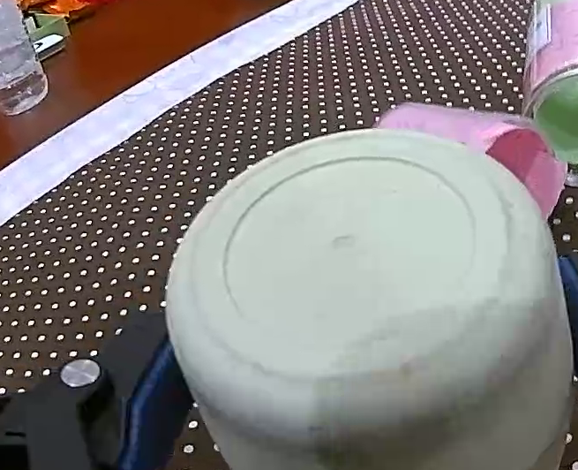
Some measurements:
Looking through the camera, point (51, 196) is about 14.4 inches away.
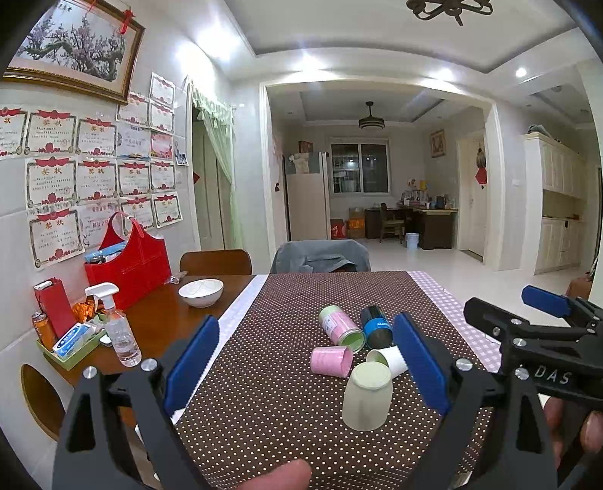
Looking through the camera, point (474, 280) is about 91.5 inches away.
